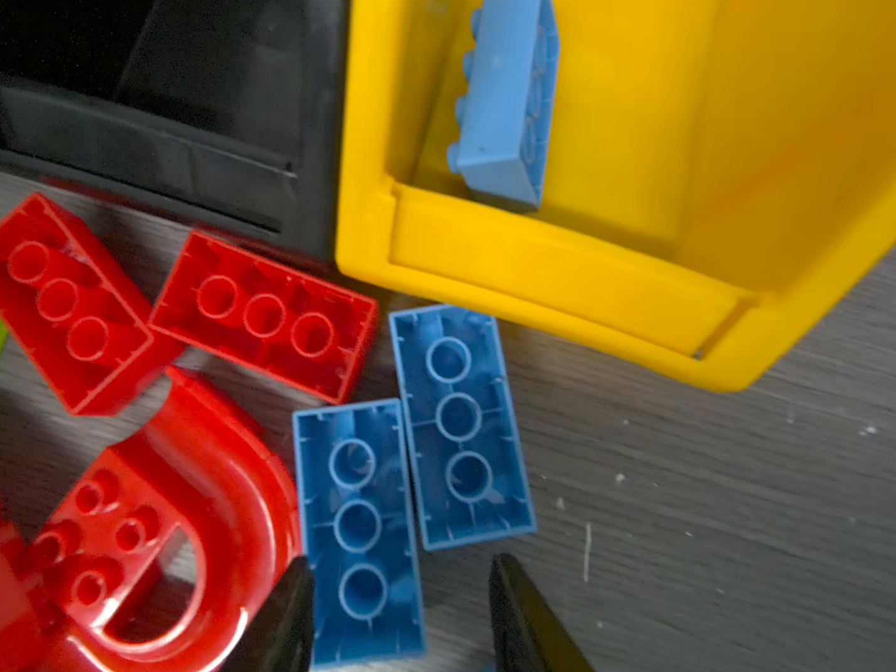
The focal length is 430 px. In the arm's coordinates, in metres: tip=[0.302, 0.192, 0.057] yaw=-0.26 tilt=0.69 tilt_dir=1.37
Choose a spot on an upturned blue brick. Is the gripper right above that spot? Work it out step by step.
Upturned blue brick: at (357, 508)
Going straight down, the gripper lands at: (406, 546)
Error right in the picture ≈ -0.015 m
Error up in the picture ≈ 0.009 m
Picture right, in the arm's axes = (cos(yaw), sin(yaw)) = (cos(-0.26), sin(-0.26)) = (0.966, -0.257)
Picture up, in the arm's axes = (-sin(yaw), cos(yaw)) = (0.257, 0.966)
Move = error right × picture right + error up × picture up = -0.015 × (0.966, -0.257) + 0.009 × (0.257, 0.966) = (-0.012, 0.013) m
Goal = tip + move = (0.302, 0.192) + (-0.012, 0.013) = (0.290, 0.205) m
Length of the move = √((-0.012)² + 0.013²) = 0.018 m
Lined up (within 0.02 m)? 0.018 < 0.02, so yes
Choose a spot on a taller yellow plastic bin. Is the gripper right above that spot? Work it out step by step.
Taller yellow plastic bin: at (548, 265)
Going straight down, the gripper lands at: (406, 546)
Error right in the picture ≈ 0.038 m
Error up in the picture ≈ 0.069 m
Picture right, in the arm's axes = (cos(yaw), sin(yaw)) = (cos(-0.26), sin(-0.26)) = (0.966, -0.257)
Picture up, in the arm's axes = (-sin(yaw), cos(yaw)) = (0.257, 0.966)
Move = error right × picture right + error up × picture up = 0.038 × (0.966, -0.257) + 0.069 × (0.257, 0.966) = (0.054, 0.057) m
Goal = tip + move = (0.302, 0.192) + (0.054, 0.057) = (0.356, 0.249) m
Length of the move = √(0.054² + 0.057²) = 0.079 m
Lined up (within 0.02 m)? 0.079 ≥ 0.02, so no
